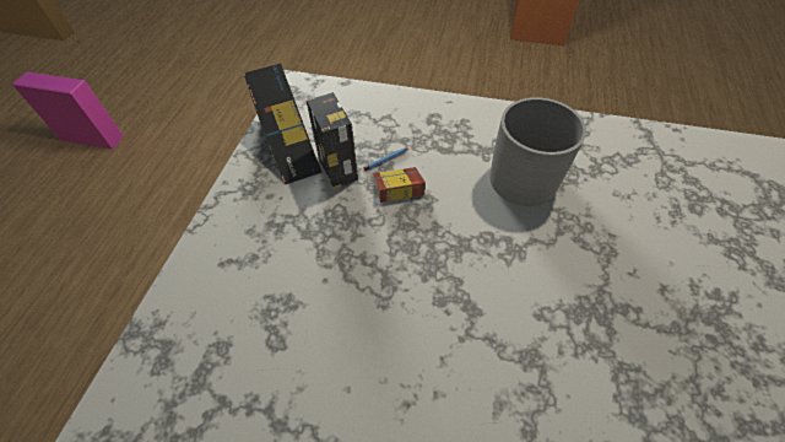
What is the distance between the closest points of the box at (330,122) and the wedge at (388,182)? 0.025 metres.
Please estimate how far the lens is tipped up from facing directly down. 35°.
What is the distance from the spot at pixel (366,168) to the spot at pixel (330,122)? 0.116 metres.
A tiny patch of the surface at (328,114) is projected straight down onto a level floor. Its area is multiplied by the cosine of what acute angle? 0°.
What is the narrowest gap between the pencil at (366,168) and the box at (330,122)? 0.015 metres.
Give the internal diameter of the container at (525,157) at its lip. 0.102 metres.
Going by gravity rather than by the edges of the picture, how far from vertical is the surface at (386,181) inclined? 64°.
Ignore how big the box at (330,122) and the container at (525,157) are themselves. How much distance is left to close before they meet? 0.198 metres.
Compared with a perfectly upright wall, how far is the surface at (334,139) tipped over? 0°.
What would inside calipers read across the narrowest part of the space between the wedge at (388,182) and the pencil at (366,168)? 0.010 metres.
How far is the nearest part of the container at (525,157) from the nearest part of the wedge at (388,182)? 0.102 metres.
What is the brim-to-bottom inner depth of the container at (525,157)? 0.107 metres.
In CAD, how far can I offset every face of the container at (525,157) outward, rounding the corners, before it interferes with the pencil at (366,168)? 0.133 metres.
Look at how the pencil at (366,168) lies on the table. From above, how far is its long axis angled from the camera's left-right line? 32°.
